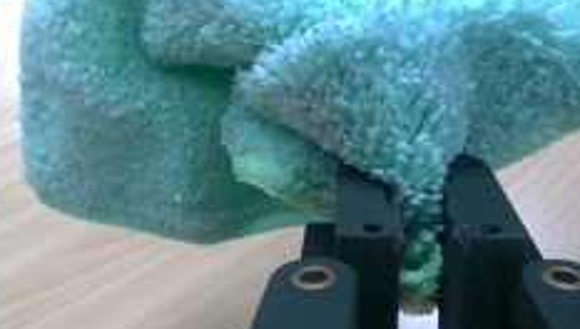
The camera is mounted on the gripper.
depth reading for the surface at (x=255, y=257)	28 centimeters
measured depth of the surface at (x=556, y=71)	9 centimeters
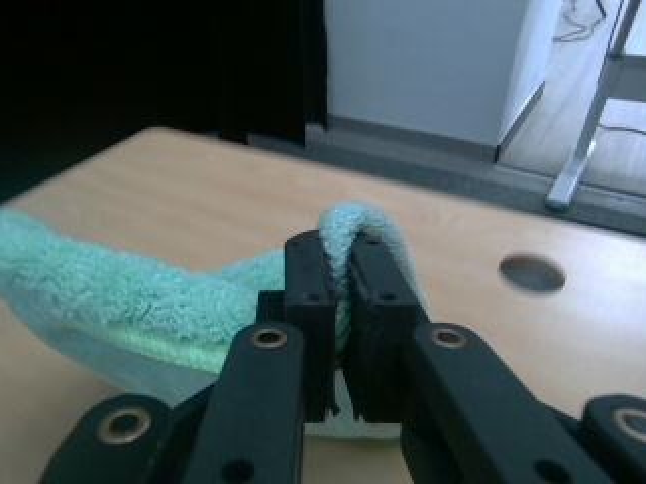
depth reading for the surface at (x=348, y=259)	10 centimeters
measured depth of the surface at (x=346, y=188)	49 centimeters
